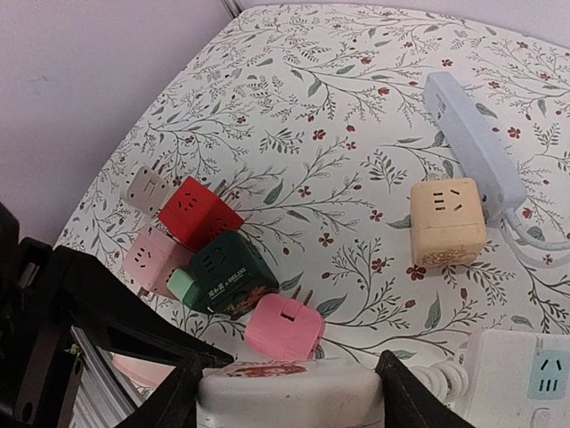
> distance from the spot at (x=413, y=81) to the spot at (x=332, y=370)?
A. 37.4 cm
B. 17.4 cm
A
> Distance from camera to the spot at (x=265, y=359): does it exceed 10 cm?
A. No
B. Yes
B
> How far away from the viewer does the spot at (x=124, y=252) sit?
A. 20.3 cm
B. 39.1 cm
B
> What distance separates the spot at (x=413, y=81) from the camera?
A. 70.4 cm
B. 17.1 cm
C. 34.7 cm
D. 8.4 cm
C
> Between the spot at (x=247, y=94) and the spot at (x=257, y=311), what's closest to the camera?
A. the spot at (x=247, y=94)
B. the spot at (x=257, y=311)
B
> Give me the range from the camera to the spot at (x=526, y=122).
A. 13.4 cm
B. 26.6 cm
B
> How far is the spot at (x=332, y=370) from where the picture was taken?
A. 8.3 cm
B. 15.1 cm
A
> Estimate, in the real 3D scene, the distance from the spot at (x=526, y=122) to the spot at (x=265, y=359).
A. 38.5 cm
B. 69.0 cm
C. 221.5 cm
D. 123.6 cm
A
